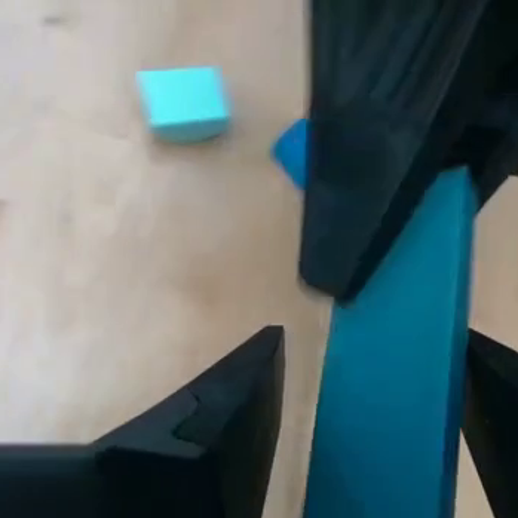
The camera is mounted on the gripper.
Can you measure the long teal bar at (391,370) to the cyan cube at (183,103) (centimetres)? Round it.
Straight line: 18 cm.
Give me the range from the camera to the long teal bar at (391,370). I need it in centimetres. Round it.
Looks like 8 cm.
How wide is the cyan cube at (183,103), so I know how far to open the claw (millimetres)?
38 mm or so.
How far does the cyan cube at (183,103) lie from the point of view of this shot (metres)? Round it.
Approximately 0.22 m.
